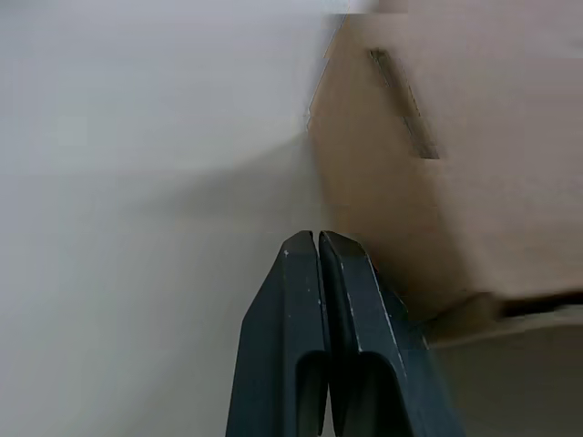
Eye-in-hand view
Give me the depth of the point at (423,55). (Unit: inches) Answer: 3.3 in.
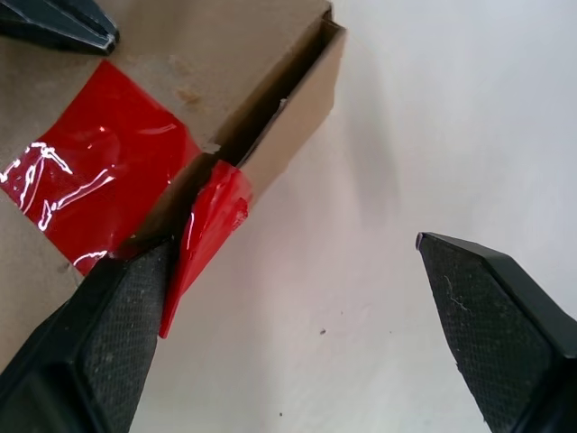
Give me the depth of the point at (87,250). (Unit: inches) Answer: 3.4 in.
